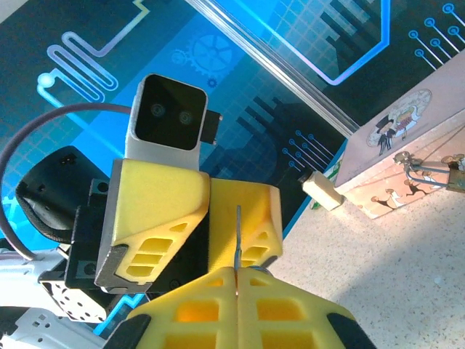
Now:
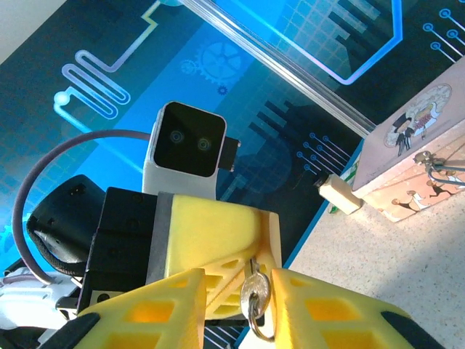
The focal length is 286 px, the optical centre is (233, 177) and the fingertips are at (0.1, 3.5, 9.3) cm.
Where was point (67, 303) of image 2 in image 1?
[50, 276]
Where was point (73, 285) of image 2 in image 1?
[58, 258]
